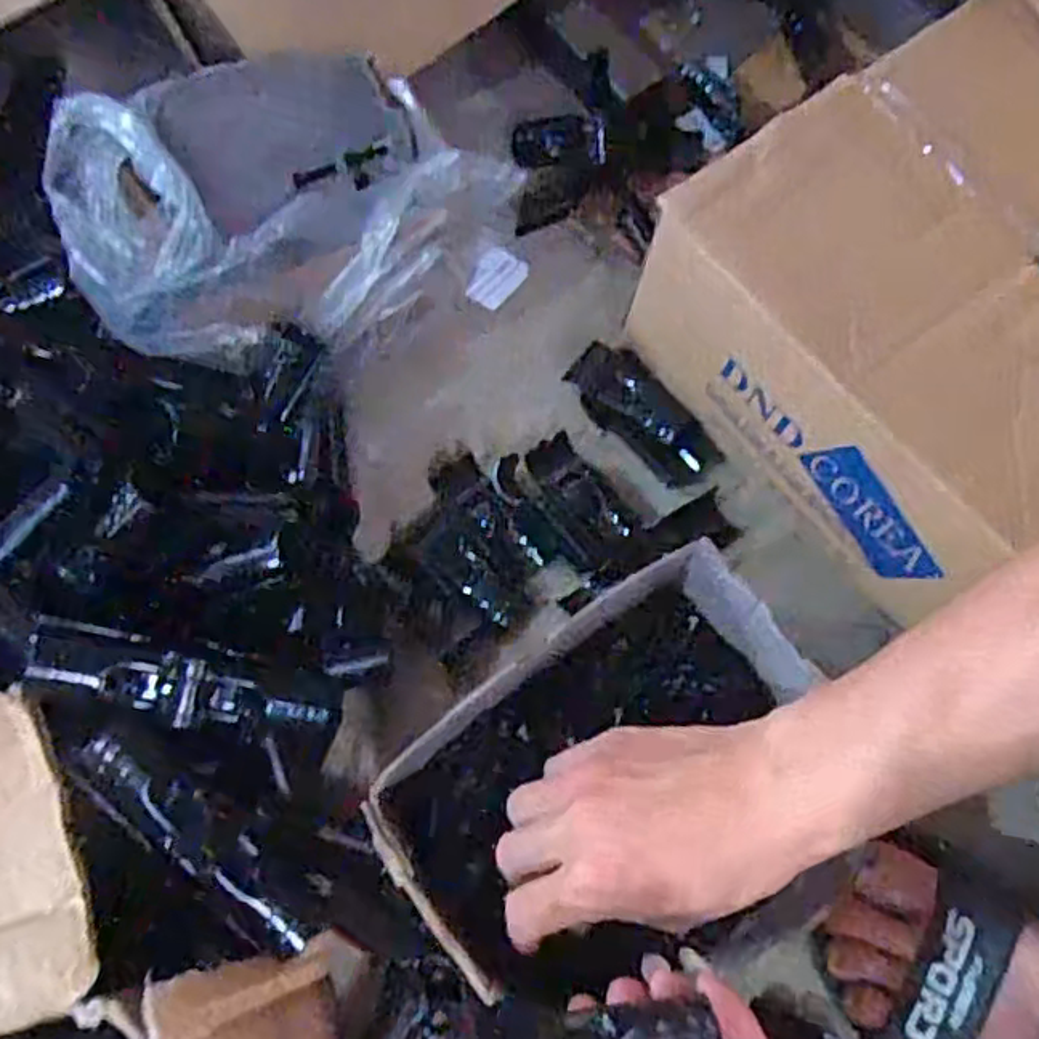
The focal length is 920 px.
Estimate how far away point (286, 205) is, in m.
0.493
